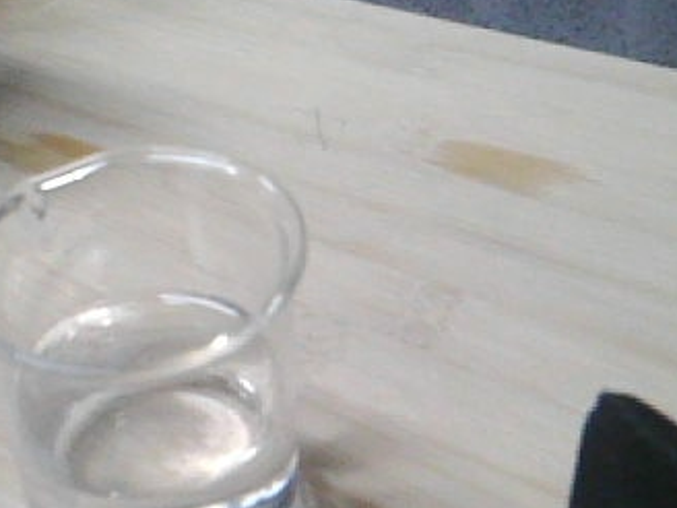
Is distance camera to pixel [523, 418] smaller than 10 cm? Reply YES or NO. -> NO
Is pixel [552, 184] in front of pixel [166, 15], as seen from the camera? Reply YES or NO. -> YES
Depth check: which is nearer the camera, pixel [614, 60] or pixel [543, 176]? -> Pixel [543, 176]
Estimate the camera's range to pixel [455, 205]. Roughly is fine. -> 24 cm
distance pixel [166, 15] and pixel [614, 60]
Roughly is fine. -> 14 cm
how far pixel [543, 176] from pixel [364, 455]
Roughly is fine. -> 10 cm
